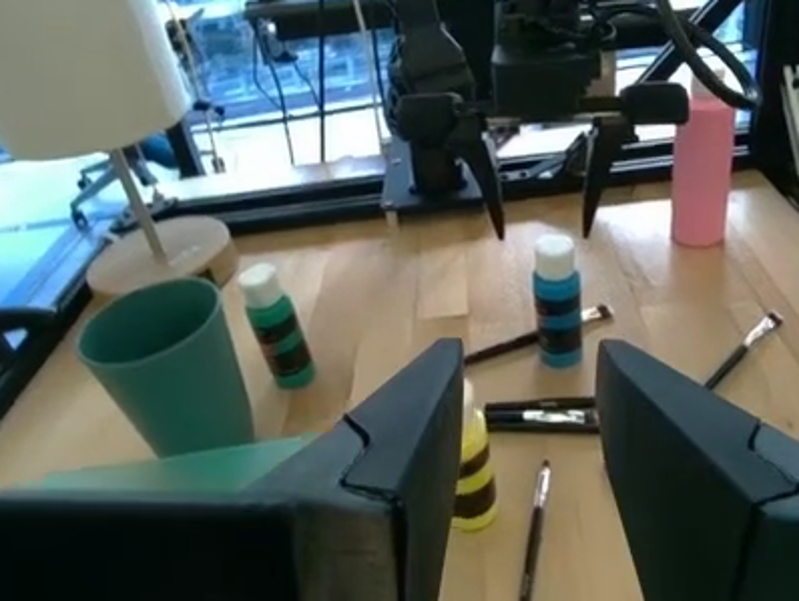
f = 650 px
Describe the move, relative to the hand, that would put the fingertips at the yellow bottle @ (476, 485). It's 0.6 centimetres left, 19.3 centimetres down and 20.4 centimetres forward.
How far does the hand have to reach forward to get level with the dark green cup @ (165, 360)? I'd say 22.7 centimetres.
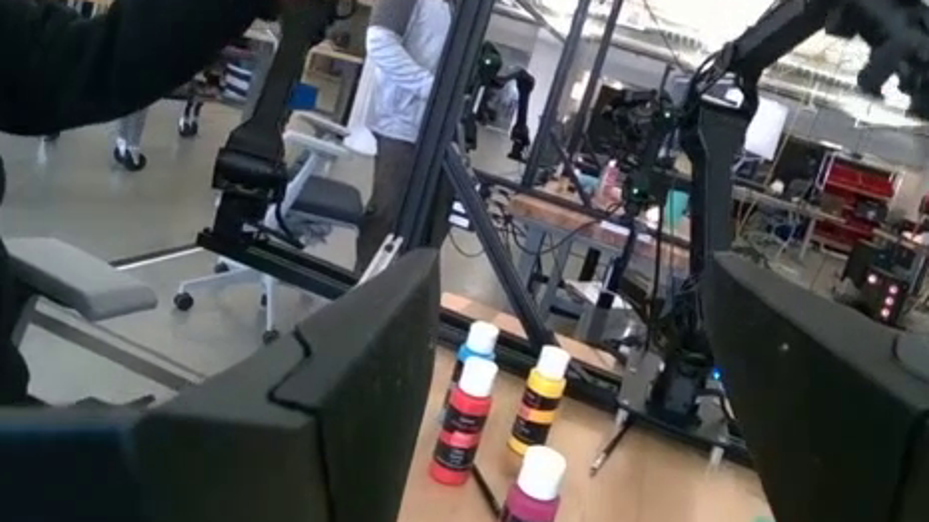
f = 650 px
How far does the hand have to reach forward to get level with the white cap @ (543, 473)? I'd say 21.6 centimetres.
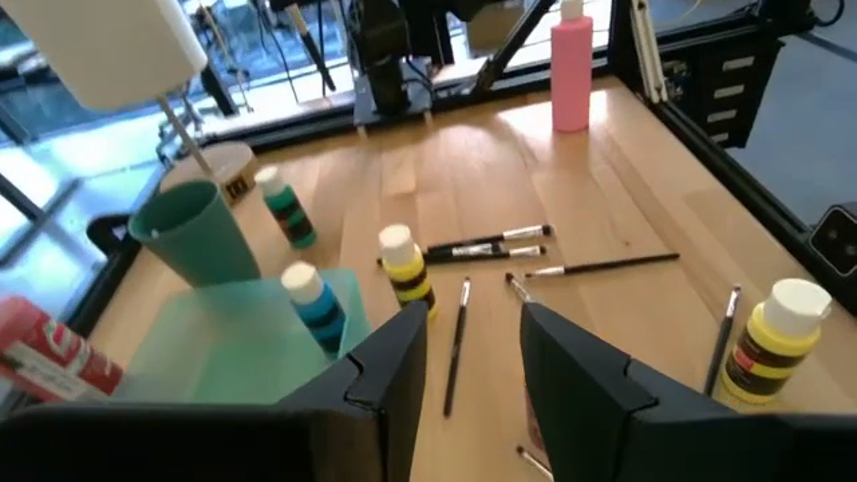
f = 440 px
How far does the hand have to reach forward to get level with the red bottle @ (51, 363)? I'd say 18.6 centimetres.
